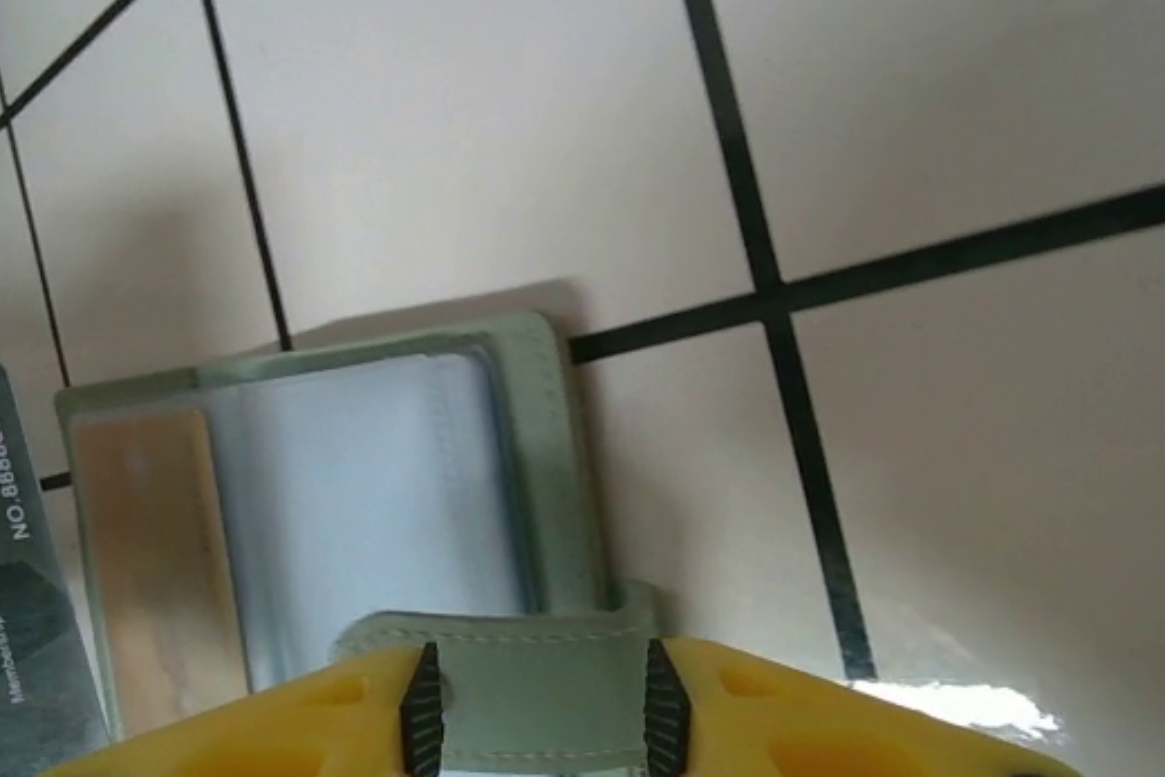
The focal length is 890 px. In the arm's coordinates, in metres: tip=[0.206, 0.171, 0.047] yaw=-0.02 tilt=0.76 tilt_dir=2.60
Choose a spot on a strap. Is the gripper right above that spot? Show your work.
Strap: at (541, 688)
Spot straight below the gripper: (714, 585)
Offset right in the picture ≈ -0.013 m
Offset up in the picture ≈ -0.010 m
Picture right, in the arm's axes = (cos(yaw), sin(yaw)) = (cos(-0.02), sin(-0.02)) = (1.000, -0.020)
Picture up, in the arm's axes = (-sin(yaw), cos(yaw)) = (0.020, 1.000)
Move = offset right · picture right + offset up · picture up = -0.013 · (1.000, -0.020) + (-0.010) · (0.020, 1.000) = (-0.013, -0.010) m
Goal = tip + move = (0.206, 0.171) + (-0.013, -0.010) = (0.193, 0.161) m
Distance to move = √((-0.013)² + (-0.010)²) = 0.016 m
Lined up (within 0.02 m)? 0.016 < 0.02, so yes
